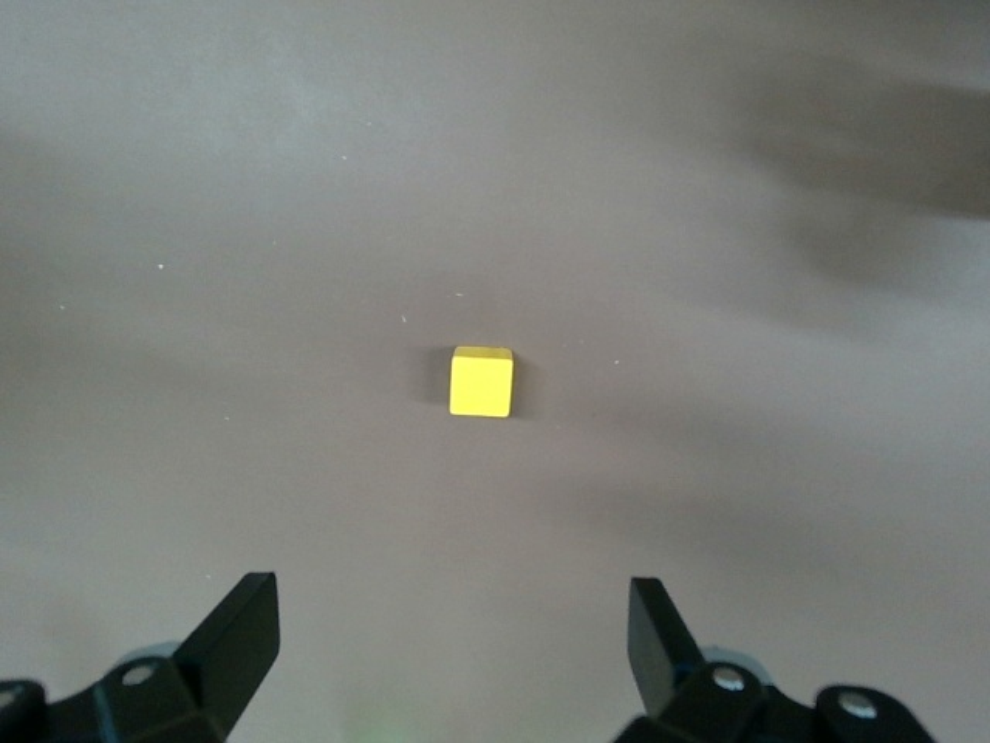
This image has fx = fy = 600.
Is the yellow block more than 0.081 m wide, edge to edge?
No.

